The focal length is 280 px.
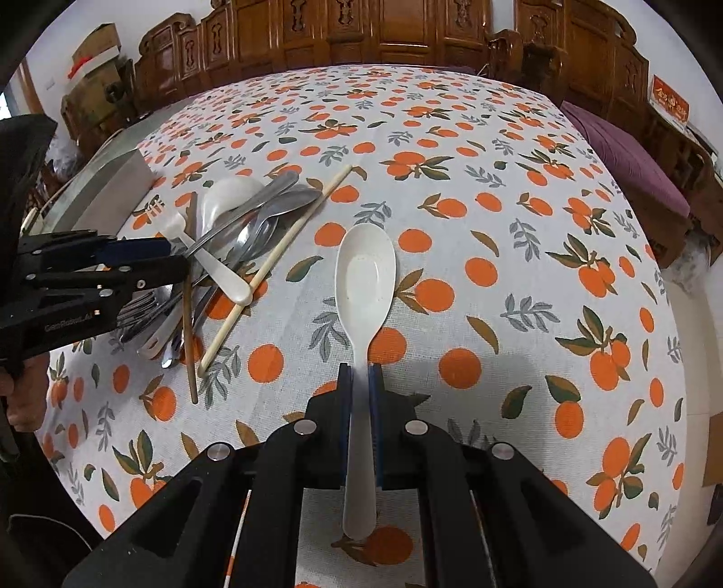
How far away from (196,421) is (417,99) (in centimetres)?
42.4

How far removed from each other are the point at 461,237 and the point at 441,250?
0.02 metres

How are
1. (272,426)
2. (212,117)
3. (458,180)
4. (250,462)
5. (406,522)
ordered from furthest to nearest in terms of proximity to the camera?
(212,117)
(458,180)
(272,426)
(406,522)
(250,462)

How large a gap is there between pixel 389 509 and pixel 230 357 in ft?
0.37

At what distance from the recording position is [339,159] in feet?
0.74

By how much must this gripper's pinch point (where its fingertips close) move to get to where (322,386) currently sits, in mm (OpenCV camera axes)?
(-19, 3, 0)

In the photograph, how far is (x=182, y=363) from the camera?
0.14m

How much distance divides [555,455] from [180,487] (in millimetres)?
156

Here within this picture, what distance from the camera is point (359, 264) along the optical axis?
15.7 cm

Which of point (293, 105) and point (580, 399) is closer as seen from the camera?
point (580, 399)

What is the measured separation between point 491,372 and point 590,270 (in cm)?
11.9

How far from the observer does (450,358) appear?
0.13 metres

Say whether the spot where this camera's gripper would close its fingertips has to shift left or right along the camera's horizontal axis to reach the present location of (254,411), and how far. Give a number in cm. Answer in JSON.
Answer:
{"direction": "left", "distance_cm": 5.4}

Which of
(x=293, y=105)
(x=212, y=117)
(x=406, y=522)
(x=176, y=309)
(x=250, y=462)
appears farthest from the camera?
(x=212, y=117)

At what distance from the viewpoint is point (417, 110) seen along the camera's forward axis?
0.28m

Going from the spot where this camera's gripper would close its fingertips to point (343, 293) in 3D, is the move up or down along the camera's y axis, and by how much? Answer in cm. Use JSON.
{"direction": "up", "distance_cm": 4.3}

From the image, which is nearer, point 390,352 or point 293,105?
point 390,352

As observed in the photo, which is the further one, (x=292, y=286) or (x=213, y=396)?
(x=292, y=286)

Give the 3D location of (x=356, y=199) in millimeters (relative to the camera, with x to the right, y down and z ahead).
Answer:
(-2, -77, 193)

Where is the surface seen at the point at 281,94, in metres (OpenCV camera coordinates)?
(-0.135, -0.364, 0.365)

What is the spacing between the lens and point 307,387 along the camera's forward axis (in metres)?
0.13

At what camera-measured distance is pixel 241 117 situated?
0.33 meters

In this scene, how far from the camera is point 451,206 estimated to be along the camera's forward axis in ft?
0.60

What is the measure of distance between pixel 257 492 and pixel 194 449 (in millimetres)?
95

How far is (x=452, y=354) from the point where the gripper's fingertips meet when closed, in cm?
4.7

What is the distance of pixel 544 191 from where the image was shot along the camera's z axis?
0.630ft

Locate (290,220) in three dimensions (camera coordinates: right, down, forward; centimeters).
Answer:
(-4.9, -6.0, 18.7)
